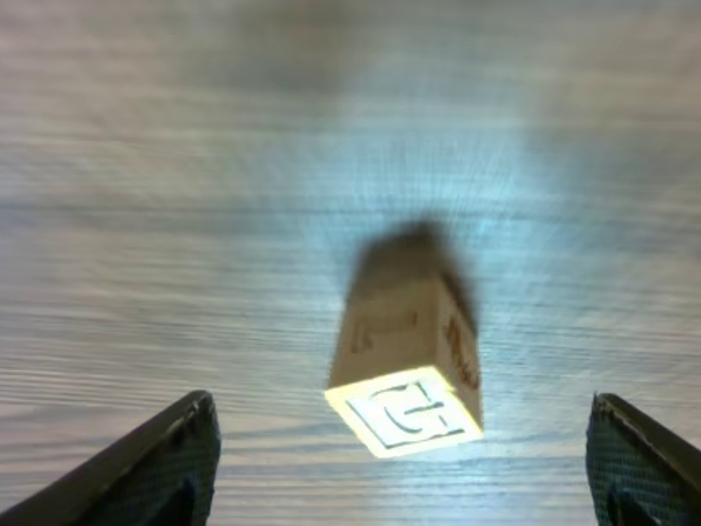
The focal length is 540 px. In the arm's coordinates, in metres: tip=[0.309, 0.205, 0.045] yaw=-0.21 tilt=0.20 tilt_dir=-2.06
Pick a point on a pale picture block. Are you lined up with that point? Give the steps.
Pale picture block: pixel (401, 394)
Spot straight below the gripper: (411, 243)
Offset right in the picture ≈ -0.001 m
Offset up in the picture ≈ -0.020 m
Picture right, in the arm's axes = (cos(yaw), sin(yaw)) = (cos(-0.21), sin(-0.21)) = (0.978, -0.208)
Picture up, in the arm's axes = (-sin(yaw), cos(yaw)) = (0.208, 0.978)
Move = offset right × picture right + offset up × picture up = -0.001 × (0.978, -0.208) + (-0.020) × (0.208, 0.978) = (-0.005, -0.019) m
New position = tip + move = (0.309, 0.205) + (-0.005, -0.019) = (0.304, 0.186) m
Distance to move = √((-0.005)² + (-0.019)²) = 0.01965 m
Lined up (within 0.02 m)? 0.01965 < 0.02, so yes
